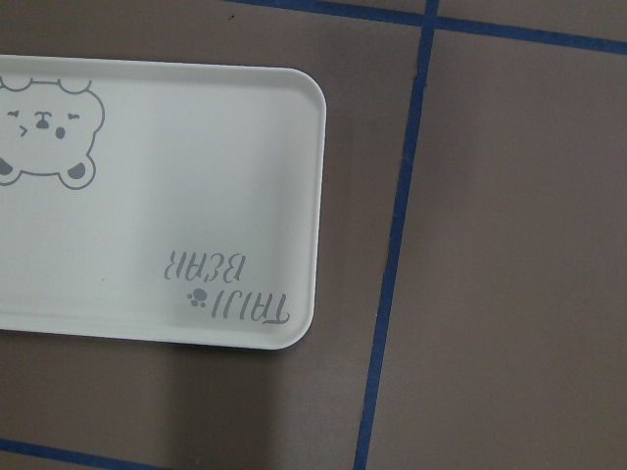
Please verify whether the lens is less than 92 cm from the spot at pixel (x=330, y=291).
Yes.

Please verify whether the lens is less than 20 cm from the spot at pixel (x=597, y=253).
No.

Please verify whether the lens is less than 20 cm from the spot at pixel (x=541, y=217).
No.

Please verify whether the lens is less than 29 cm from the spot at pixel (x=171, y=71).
No.

